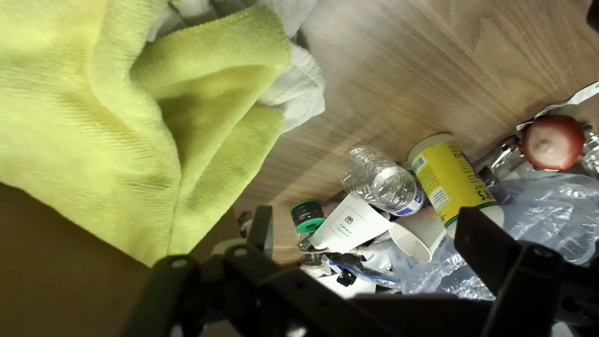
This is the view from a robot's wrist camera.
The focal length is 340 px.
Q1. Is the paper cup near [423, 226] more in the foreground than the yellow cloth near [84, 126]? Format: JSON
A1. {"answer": false}

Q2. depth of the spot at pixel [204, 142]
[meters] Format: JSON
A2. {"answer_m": 0.209}

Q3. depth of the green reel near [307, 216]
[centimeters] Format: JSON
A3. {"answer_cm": 48.6}

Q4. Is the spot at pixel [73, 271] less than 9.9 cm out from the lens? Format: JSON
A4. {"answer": false}

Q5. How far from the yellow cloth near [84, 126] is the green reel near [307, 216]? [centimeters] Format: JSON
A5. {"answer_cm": 35.1}

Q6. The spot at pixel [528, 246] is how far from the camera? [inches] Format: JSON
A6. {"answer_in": 4.7}

